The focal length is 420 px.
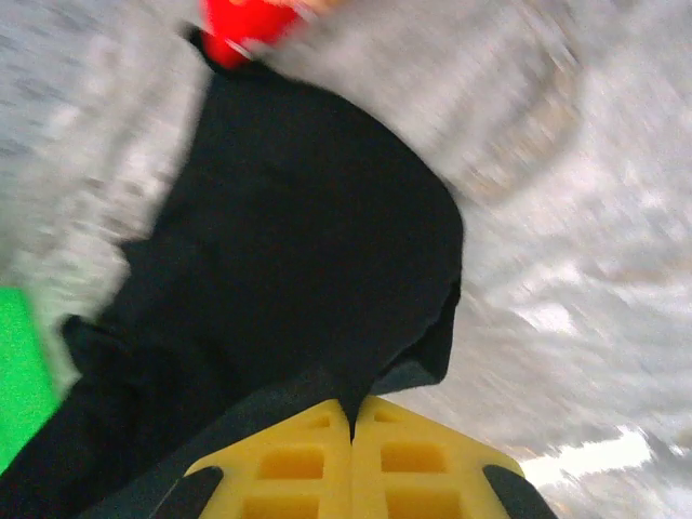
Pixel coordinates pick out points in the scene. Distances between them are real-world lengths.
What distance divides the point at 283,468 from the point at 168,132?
0.457 meters

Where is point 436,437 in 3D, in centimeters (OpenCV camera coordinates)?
(1.5, 3.0, 7.1)

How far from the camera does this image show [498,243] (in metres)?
0.290

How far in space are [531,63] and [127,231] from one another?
18.36 inches

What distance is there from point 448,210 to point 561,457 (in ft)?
0.612

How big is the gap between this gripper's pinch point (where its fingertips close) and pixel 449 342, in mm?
229

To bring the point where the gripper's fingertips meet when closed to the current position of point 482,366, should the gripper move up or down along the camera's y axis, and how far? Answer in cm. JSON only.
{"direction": "down", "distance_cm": 4.2}

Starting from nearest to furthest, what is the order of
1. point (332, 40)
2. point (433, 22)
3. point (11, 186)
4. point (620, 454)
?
point (620, 454) < point (433, 22) < point (332, 40) < point (11, 186)

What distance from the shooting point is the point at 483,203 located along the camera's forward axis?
0.293m

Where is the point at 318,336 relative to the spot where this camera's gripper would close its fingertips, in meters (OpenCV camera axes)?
(-0.025, 0.029, 0.259)

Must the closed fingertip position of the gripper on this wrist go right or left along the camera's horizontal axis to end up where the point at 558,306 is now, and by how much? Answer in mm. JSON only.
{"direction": "right", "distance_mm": 137}

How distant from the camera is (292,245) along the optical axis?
366 millimetres

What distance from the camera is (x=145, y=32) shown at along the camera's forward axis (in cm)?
45.4

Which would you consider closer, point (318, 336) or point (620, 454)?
point (620, 454)

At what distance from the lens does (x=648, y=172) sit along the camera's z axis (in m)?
0.243

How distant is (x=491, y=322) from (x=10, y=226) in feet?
2.470

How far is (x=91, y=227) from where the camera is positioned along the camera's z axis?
0.552 metres

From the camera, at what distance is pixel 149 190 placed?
48.0 centimetres

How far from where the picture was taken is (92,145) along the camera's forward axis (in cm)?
52.9

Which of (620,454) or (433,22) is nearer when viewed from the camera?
(620,454)

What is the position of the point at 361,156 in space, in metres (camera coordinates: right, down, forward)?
(0.011, -0.082, 0.332)

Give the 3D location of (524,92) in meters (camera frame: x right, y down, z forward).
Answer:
(0.115, -0.109, 0.272)

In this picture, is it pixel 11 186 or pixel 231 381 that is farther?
pixel 11 186

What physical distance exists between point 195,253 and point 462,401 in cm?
28.8

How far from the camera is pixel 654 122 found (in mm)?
239

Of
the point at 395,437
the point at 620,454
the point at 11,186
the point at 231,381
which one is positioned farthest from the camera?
the point at 11,186

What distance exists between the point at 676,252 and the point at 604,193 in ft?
0.167
